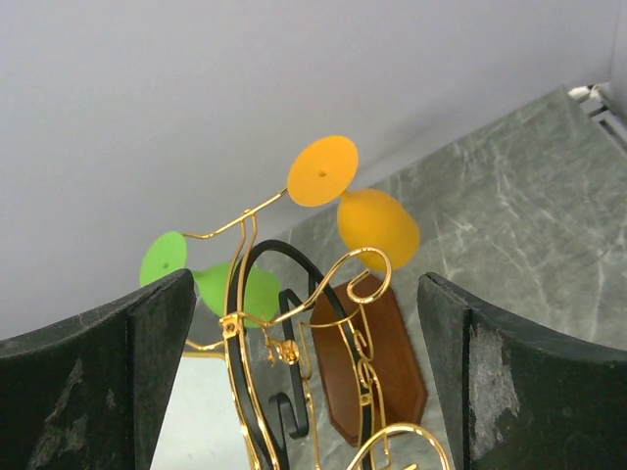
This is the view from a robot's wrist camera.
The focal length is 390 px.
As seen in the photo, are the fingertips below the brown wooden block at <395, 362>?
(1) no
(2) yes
1
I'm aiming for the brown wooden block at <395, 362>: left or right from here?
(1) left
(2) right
2
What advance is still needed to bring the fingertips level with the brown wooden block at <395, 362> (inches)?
4 inches
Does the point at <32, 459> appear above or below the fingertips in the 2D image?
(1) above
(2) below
2
